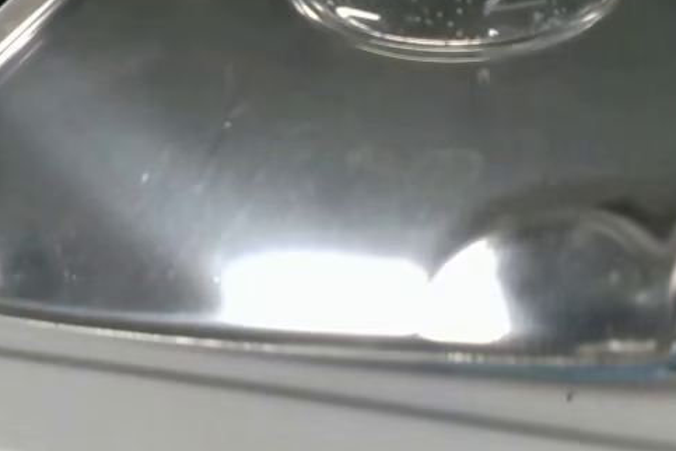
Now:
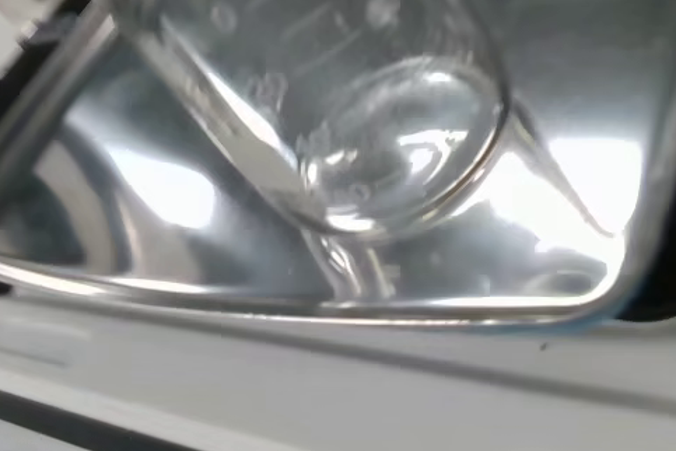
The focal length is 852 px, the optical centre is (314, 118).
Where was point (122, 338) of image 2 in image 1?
[27, 381]
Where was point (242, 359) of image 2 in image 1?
[193, 407]
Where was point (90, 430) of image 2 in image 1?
out of view
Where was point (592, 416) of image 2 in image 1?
out of view
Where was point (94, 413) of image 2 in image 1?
out of view
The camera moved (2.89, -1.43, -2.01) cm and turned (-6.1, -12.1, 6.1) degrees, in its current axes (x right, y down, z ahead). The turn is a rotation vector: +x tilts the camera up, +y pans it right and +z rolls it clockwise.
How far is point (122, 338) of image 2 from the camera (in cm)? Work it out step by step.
In image 1: (27, 381)
Lens distortion: small
Corrected for the turn = (27, 381) rotated by (6.1, 12.1, -6.1) degrees = (244, 293)
Disparity in x = 244 − 122 = 122 px
Pixels from centre = 244 − 314 = -70 px
Depth = (focal length × move right − pixels from centre × move ahead) ÷ disparity = (852 × 2.89 − (-70) × (-2.01)) ÷ 122 = (2462.28 − 140.7) ÷ 122 = 2321.58 ÷ 122 = 19.0 cm
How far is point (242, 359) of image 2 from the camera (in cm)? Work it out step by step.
In image 1: (193, 407)
Lens distortion: small
Corrected for the turn = (193, 407) rotated by (6.1, 12.1, -6.1) degrees = (400, 309)
Disparity in x = 400 − 242 = 158 px
Pixels from centre = 400 − 314 = 86 px
Depth = (focal length × move right − pixels from centre × move ahead) ÷ disparity = (852 × 2.89 − 86 × (-2.01)) ÷ 158 = (2462.28 − (-172.86)) ÷ 158 = 2635.14 ÷ 158 = 16.7 cm
